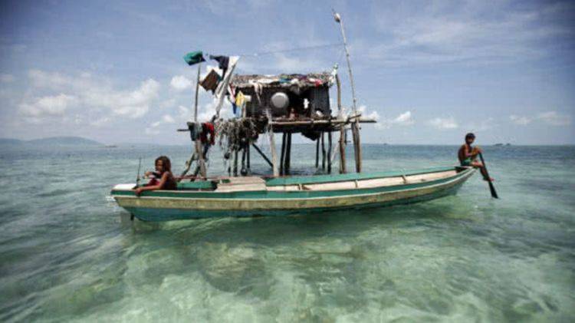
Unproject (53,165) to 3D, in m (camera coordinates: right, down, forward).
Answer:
(-32.64, 0.53, 38.91)

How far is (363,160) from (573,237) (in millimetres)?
38329

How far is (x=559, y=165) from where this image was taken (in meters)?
32.7

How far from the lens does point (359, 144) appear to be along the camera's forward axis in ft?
47.7

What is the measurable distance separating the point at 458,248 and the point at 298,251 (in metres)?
4.26

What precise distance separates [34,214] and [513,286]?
16300 mm

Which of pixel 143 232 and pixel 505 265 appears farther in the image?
pixel 143 232

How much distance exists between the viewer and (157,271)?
6.39 meters

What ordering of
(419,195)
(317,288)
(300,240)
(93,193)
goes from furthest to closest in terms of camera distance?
(93,193) > (419,195) > (300,240) > (317,288)

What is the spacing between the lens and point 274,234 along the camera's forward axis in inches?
332

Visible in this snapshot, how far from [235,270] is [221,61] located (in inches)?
343

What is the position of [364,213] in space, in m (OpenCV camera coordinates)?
(2.87, 1.94, 10.40)

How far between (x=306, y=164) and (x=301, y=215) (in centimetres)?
2562

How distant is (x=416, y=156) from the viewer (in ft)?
209

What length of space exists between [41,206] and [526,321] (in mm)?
17724

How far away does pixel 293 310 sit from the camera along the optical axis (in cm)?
499

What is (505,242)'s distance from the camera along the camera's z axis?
7.82 m

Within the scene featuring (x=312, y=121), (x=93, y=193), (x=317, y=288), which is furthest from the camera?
(x=93, y=193)

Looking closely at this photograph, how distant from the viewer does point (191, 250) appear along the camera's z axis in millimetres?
7445

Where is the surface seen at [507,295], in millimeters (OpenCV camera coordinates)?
(4174, 2549, 5305)

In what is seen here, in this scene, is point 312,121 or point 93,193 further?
point 93,193

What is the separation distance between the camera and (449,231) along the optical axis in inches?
345

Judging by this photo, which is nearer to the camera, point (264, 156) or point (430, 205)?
point (430, 205)
